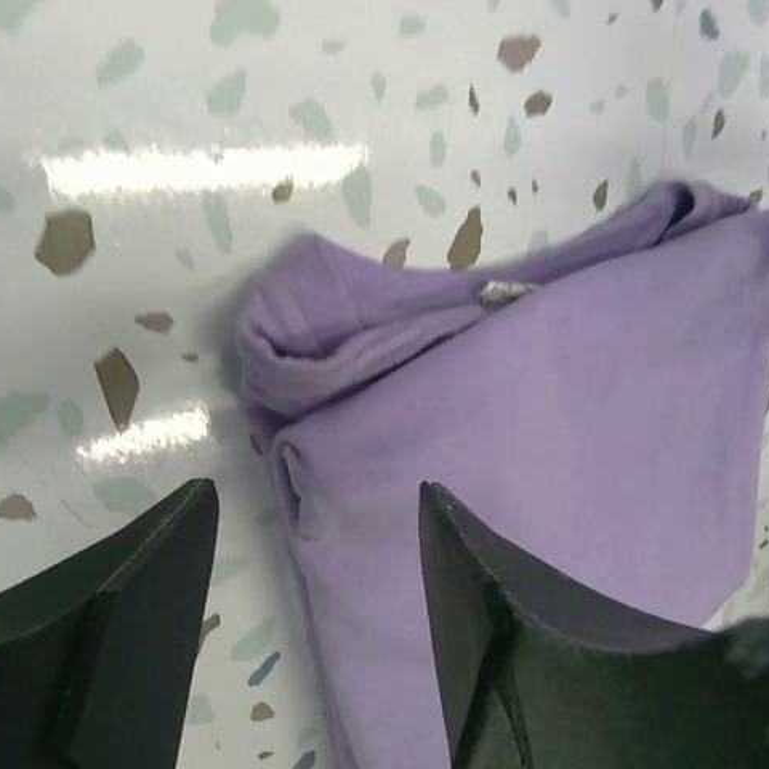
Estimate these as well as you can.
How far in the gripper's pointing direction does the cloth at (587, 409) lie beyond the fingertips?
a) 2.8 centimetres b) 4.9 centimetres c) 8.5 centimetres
c) 8.5 centimetres

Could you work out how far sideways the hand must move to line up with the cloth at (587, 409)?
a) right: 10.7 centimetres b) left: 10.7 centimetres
a) right: 10.7 centimetres

